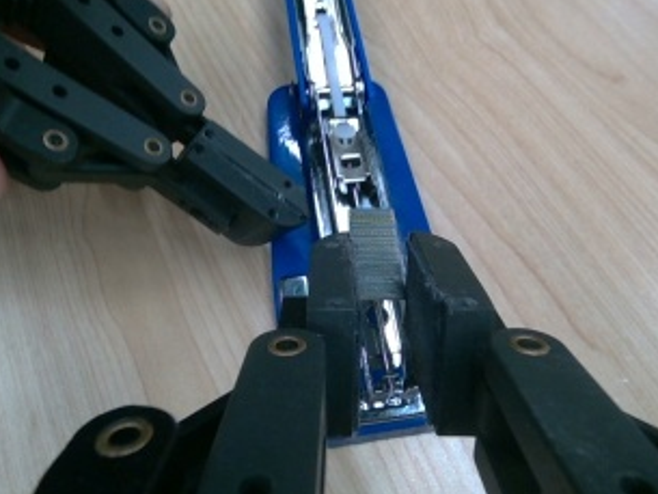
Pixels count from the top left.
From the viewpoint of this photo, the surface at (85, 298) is 16 cm away.
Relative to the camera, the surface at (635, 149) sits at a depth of 20 cm.
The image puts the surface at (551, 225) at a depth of 18 cm.
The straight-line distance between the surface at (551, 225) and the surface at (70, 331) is 18 cm.
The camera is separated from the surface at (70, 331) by 16 cm.
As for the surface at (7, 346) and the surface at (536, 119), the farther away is the surface at (536, 119).
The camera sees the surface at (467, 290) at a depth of 8 cm.
